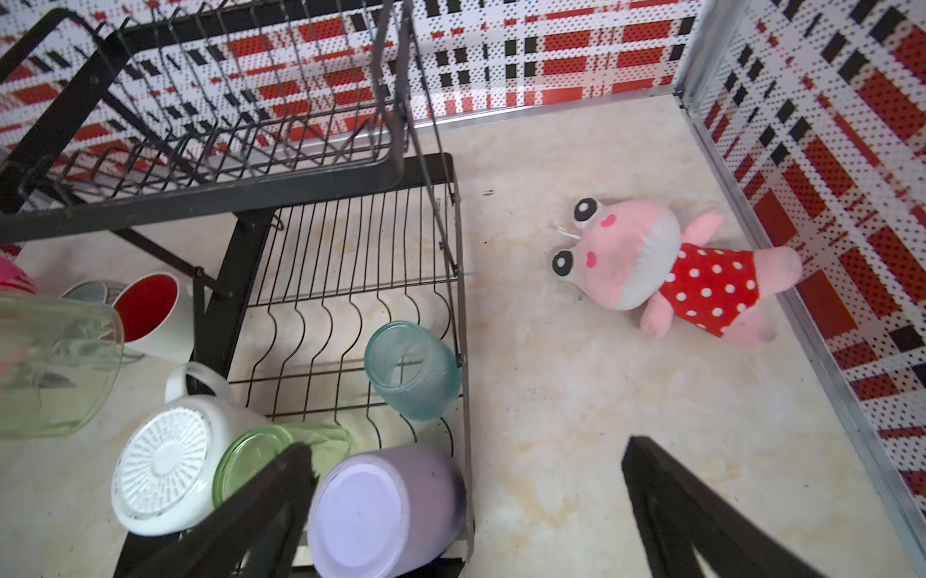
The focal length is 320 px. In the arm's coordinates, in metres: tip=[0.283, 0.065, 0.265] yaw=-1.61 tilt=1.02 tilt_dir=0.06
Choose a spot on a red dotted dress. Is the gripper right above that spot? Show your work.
Red dotted dress: pixel (715, 287)
Where the gripper would land: (507, 488)
Offset right in the picture ≈ 0.208 m
Offset up in the picture ≈ 0.153 m
Picture right, in the arm's axes = (cos(yaw), sin(yaw)) = (cos(-1.61), sin(-1.61)) = (-0.039, -0.999)
Picture up, in the arm's axes = (-sin(yaw), cos(yaw)) = (0.999, -0.039)
Move = offset right · picture right + offset up · picture up = 0.208 · (-0.039, -0.999) + 0.153 · (0.999, -0.039) = (0.145, -0.214) m
Target = tip + move = (0.283, 0.065) + (0.145, -0.214) = (0.428, -0.149) m
Distance to move = √(0.145² + (-0.214)²) = 0.258 m
Lined up (within 0.02 m)? 0.258 ≥ 0.02, so no
